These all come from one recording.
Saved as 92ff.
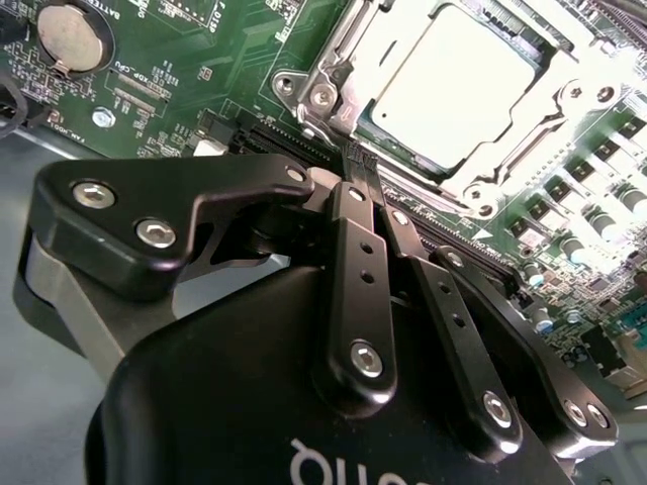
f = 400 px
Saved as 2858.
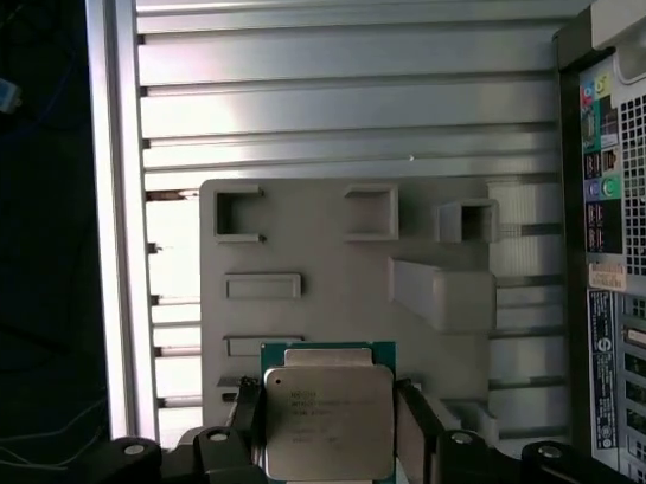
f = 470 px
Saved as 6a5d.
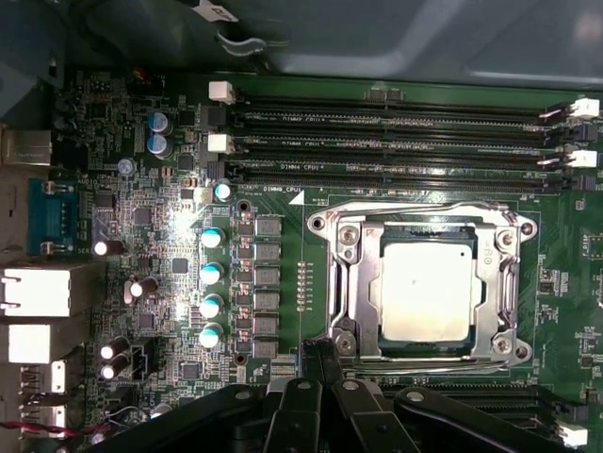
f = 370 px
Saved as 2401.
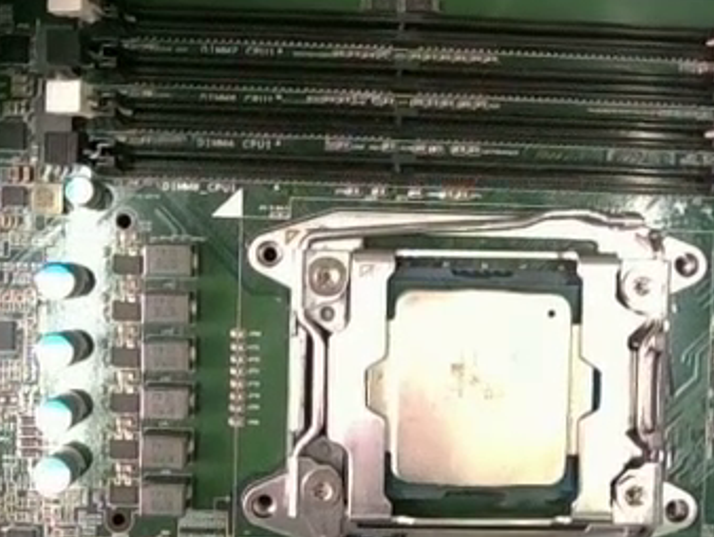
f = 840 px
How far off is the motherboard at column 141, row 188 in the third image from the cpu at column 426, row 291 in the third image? Around 131 mm, point to point.
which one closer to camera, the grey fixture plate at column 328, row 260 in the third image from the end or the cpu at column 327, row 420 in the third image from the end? It looks like the cpu is nearer.
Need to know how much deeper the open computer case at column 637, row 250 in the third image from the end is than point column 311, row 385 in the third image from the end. About 155 mm.
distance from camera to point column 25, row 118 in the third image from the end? I'd estimate 1134 mm.
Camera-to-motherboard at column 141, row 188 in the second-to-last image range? Around 161 mm.
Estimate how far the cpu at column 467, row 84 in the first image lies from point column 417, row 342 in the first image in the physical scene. About 88 mm, straight-line.
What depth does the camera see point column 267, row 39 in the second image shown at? 353 mm.
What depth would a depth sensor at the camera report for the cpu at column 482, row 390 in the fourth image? 184 mm from the camera.
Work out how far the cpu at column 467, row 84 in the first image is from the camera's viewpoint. The cpu at column 467, row 84 in the first image sits about 131 mm away.
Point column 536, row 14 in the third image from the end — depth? 364 mm from the camera.
